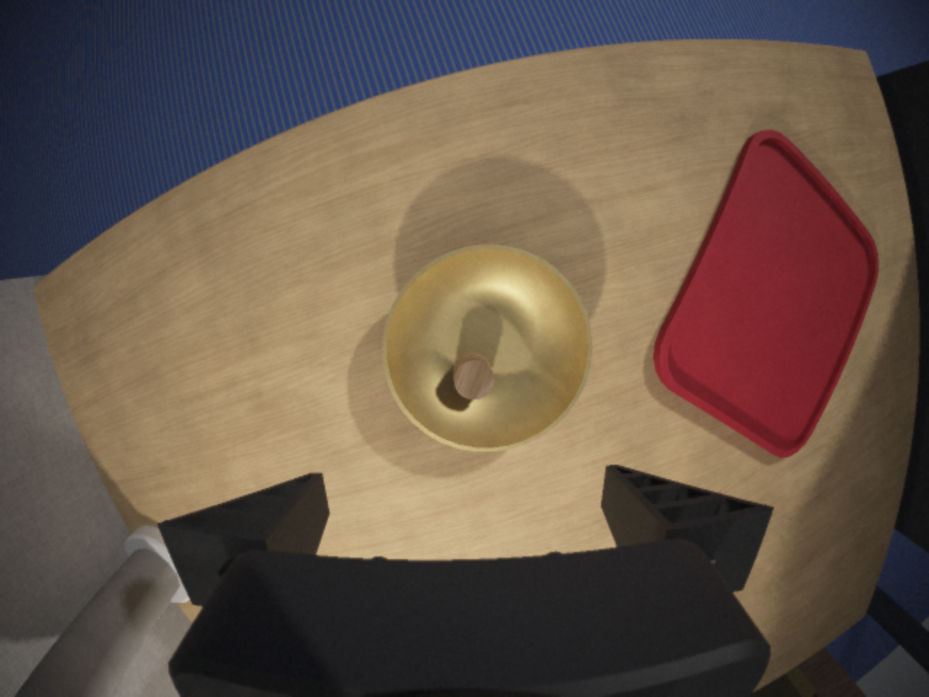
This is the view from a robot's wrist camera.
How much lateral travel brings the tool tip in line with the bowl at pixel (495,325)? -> right 0.024 meters
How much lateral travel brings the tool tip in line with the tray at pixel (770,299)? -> right 0.265 meters
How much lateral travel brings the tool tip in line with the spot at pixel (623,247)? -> right 0.119 meters
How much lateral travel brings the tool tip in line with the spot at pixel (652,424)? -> right 0.155 meters
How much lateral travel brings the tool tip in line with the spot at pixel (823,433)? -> right 0.383 meters
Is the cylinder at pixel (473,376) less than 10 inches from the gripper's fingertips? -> yes
